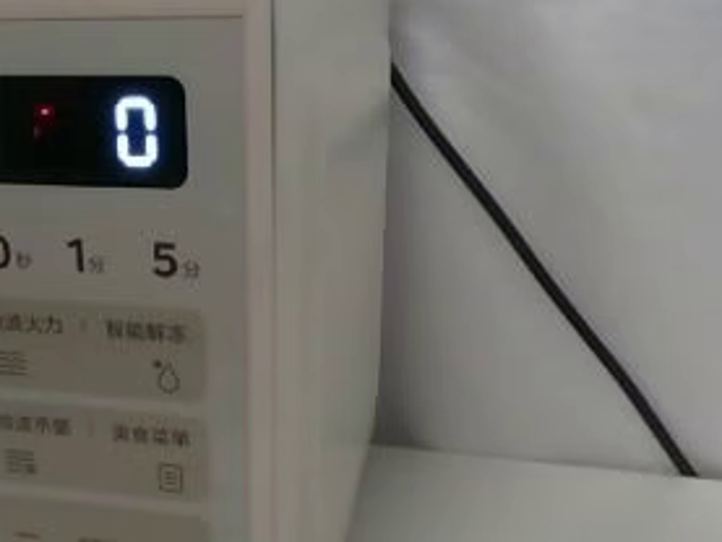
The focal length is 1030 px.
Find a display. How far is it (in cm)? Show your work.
Position in the image: (53, 131)
Edges: (71, 76), (71, 183)
Size in pixels = 183 − 76 = 107 px
Actual size ≈ 2.3 cm
Distance = focal length × actual size ÷ size in pixels = 1030 × 2.3 ÷ 107 = 22.1 cm
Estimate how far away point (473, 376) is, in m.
0.537
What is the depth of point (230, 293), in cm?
22.7
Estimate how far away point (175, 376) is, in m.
0.237
